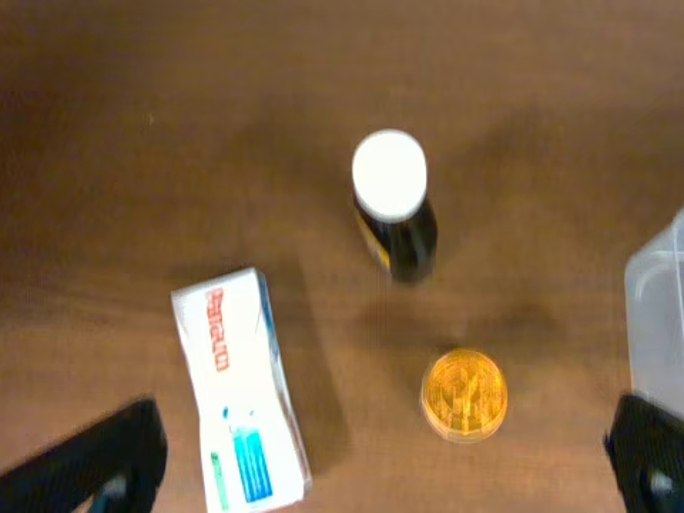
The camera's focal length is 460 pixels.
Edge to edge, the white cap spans 3.0 centimeters.
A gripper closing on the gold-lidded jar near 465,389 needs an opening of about 3.9 centimeters.
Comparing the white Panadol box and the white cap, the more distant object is the white Panadol box.
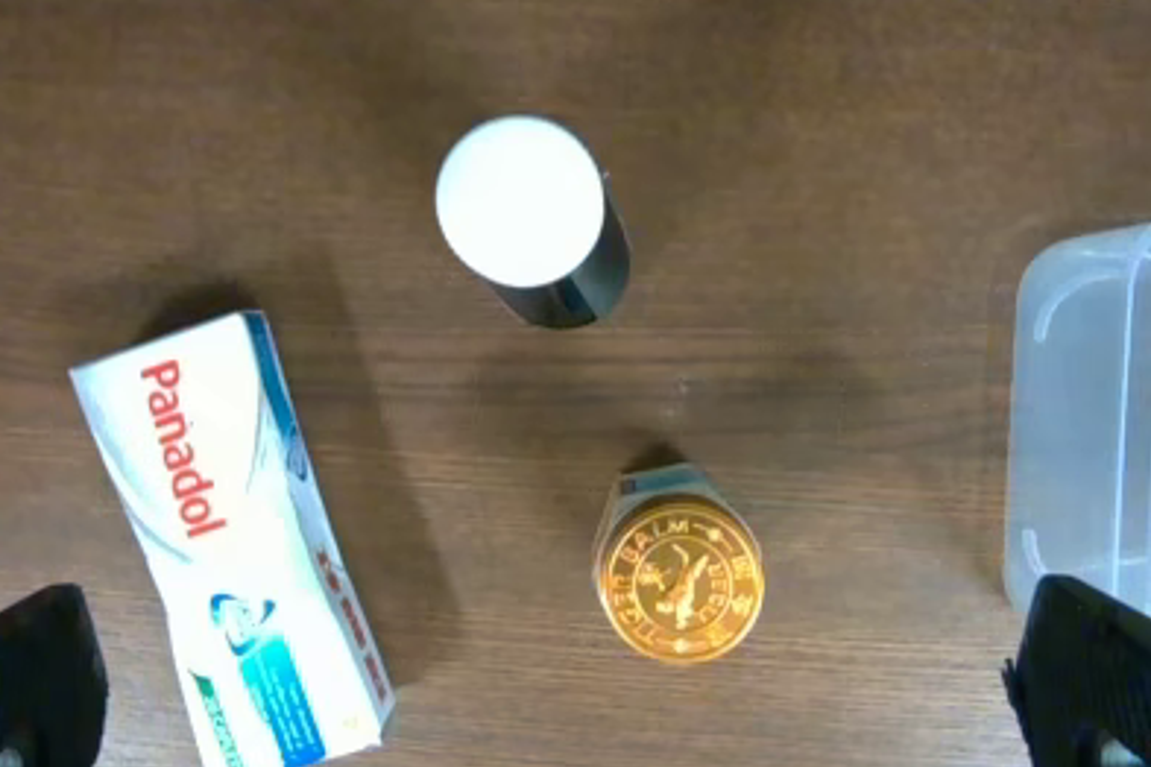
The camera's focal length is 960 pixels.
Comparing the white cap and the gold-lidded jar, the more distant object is the gold-lidded jar.
